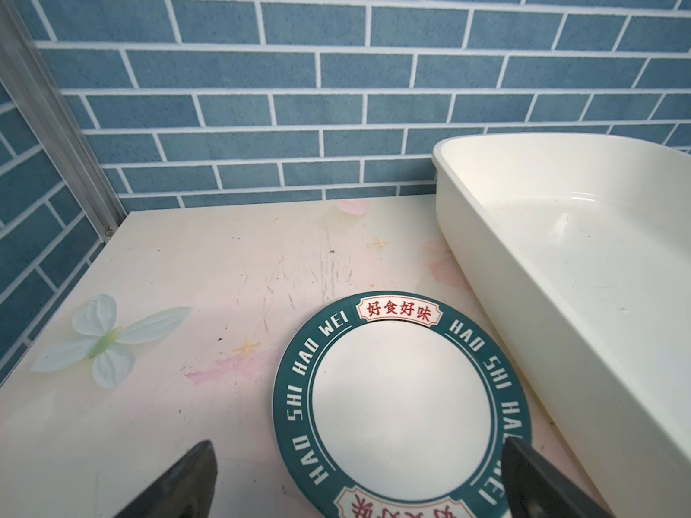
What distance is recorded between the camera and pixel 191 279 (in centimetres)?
32.1

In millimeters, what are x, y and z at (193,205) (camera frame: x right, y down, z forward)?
(-229, -73, 457)

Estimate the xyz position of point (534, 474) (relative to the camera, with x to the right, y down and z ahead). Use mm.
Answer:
(48, 51, 67)

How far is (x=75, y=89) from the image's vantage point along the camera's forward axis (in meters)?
0.361

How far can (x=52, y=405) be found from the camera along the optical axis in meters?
0.218

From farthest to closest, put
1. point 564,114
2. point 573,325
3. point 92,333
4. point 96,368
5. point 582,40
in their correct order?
1. point 564,114
2. point 582,40
3. point 92,333
4. point 96,368
5. point 573,325

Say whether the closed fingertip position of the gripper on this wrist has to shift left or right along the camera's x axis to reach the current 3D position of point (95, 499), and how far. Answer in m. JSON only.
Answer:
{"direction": "left", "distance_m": 0.156}

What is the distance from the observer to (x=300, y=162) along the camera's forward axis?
17.39 inches

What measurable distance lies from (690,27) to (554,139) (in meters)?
0.222

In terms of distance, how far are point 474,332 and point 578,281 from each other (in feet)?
0.524

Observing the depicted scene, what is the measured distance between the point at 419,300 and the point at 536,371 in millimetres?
106

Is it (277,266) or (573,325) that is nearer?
(573,325)

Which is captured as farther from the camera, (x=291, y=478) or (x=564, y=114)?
(x=564, y=114)

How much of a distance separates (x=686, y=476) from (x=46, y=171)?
598 millimetres

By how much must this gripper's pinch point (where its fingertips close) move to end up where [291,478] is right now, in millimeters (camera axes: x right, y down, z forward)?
(-35, 64, 76)

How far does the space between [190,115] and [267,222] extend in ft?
0.502

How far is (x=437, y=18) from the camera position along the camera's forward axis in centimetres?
36.1

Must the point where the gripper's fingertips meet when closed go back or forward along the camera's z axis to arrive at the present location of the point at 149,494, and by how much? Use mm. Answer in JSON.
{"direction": "back", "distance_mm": 22}

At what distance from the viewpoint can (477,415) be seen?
7.92 inches

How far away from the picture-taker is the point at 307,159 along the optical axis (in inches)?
17.34

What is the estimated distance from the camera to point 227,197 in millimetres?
459

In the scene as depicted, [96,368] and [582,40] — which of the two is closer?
[96,368]

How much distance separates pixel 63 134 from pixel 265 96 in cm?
24.7

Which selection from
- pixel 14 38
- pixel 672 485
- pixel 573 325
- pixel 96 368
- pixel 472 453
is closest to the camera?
pixel 672 485

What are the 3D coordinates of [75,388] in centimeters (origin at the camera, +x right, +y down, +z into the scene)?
(-21.1, 9.5, 22.9)

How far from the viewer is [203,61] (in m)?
0.361

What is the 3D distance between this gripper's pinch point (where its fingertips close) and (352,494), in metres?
0.107
